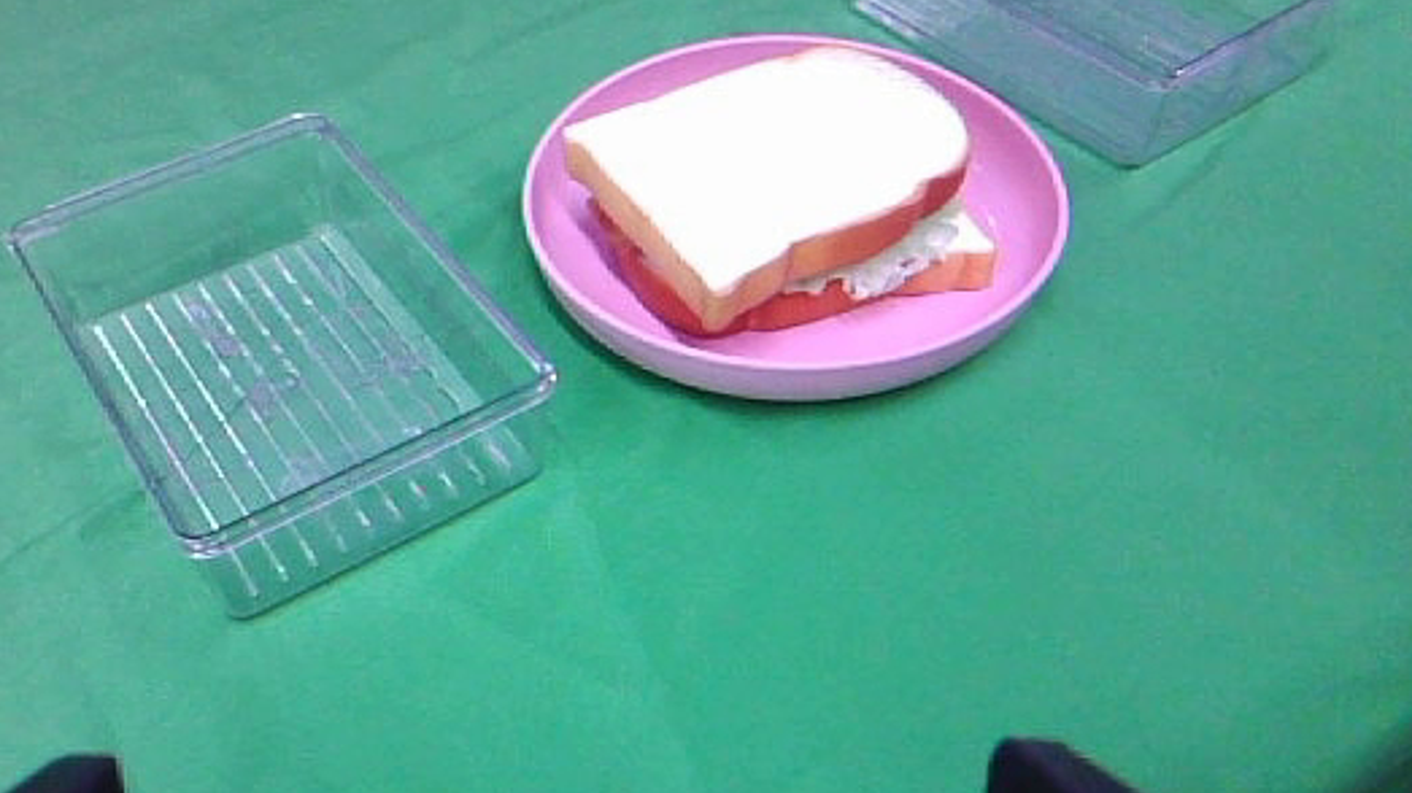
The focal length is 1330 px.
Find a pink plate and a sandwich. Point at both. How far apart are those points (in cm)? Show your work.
Pink plate: pixel (884, 346), depth ≈ 50.1 cm
Sandwich: pixel (776, 192), depth ≈ 49.9 cm
Gap across the image ≈ 7.0 cm
Depth gap = 50.1 - 49.9 = 0.2 cm
Distance = √(gap across the image² + depth gap²) = √(7.0² + 0.2²) = 7.0 cm
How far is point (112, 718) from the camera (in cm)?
41.8
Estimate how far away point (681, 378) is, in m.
0.488
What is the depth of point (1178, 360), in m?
0.497
